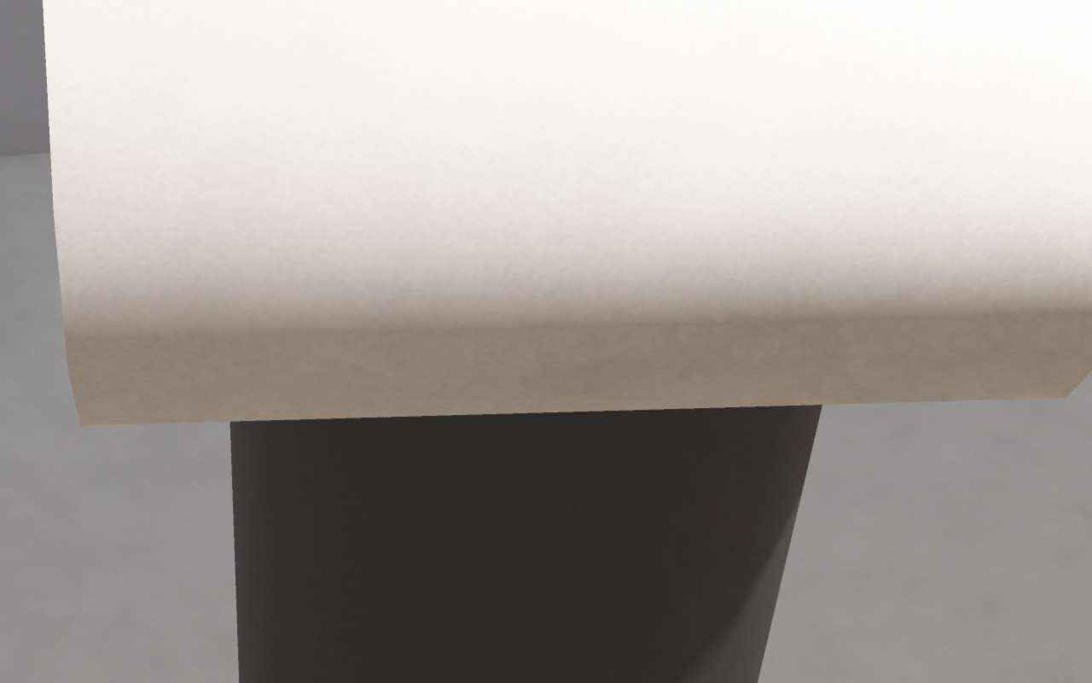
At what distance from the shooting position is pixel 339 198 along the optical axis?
30.7cm

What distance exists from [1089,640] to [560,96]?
2100 millimetres

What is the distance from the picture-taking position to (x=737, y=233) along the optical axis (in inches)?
12.38

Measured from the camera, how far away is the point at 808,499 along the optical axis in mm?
2481

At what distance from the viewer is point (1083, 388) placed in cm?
261.7

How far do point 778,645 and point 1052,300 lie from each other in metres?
2.024

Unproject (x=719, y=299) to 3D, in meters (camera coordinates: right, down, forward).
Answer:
(0.018, -0.004, 0.322)

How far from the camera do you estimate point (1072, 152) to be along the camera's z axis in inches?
12.30

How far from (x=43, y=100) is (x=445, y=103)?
8.458 feet

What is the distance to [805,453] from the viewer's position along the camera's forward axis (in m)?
0.407

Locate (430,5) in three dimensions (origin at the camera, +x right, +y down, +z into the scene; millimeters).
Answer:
(-11, -32, 300)

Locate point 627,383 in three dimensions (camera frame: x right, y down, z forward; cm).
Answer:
(0.9, 0.5, 33.8)

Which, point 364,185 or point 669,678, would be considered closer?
point 364,185

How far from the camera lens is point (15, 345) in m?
2.618

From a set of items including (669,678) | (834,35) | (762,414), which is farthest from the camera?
(669,678)

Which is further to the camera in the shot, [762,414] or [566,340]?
[762,414]

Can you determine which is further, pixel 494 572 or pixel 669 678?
pixel 669 678

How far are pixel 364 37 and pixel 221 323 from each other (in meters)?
0.036

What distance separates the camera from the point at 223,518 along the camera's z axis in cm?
243.7

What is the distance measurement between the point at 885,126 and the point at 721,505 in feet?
0.290

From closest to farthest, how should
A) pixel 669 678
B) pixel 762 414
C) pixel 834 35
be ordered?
1. pixel 834 35
2. pixel 762 414
3. pixel 669 678

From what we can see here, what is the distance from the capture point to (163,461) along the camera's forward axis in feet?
8.182
